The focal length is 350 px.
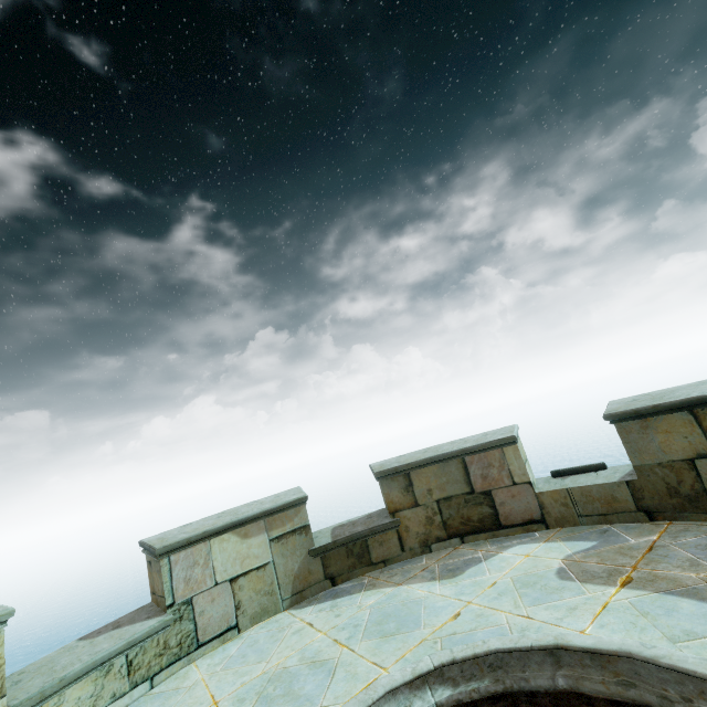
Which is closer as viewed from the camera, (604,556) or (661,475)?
(604,556)

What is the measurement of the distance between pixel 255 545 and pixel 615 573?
14.8ft

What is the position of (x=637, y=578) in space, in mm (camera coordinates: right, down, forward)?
(2812, 2222, 3494)

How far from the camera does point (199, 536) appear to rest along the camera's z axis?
4.84 m

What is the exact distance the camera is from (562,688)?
2717mm

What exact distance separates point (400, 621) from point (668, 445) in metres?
3.89

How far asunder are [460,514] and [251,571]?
3330mm

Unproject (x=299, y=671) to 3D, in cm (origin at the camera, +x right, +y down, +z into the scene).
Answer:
(-54, 322, 358)

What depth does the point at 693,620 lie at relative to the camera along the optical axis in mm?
2764

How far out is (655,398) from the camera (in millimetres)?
4613

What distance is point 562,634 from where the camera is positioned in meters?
2.93

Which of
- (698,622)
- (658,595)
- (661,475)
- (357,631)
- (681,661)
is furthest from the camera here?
(661,475)

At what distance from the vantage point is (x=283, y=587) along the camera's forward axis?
5.23 metres

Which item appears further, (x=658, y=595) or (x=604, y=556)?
(x=604, y=556)

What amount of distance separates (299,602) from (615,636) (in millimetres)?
4042

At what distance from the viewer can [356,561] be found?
18.6ft

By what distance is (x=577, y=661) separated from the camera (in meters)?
2.76

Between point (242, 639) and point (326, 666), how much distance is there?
5.70ft

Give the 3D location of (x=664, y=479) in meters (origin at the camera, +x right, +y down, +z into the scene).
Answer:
(3.92, 1.59, 4.45)

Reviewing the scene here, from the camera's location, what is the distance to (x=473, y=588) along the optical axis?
422 centimetres

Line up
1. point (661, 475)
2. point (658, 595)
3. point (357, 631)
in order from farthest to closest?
point (661, 475), point (357, 631), point (658, 595)

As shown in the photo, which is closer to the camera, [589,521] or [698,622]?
[698,622]

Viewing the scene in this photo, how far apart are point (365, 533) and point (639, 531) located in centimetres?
369
